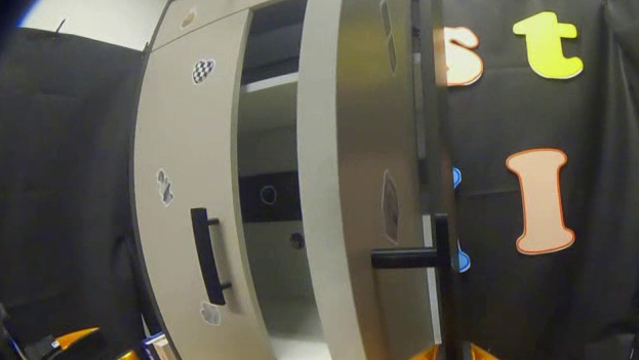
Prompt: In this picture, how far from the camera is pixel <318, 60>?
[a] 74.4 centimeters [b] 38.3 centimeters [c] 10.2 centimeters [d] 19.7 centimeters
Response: c

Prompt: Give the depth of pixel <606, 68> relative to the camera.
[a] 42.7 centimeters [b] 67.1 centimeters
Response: b

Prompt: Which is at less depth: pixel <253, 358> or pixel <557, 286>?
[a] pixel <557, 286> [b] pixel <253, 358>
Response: b

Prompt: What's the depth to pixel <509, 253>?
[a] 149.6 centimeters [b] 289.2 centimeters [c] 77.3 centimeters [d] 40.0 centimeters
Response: c

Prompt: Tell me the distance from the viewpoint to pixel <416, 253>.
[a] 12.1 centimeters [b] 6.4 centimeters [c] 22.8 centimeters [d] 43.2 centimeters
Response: a

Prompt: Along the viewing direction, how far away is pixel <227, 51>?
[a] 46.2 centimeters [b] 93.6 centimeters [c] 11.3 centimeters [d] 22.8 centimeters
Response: a

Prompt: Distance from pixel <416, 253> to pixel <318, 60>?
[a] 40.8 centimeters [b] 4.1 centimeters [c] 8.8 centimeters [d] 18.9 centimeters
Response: c

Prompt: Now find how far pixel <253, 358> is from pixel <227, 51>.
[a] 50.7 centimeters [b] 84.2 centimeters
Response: a

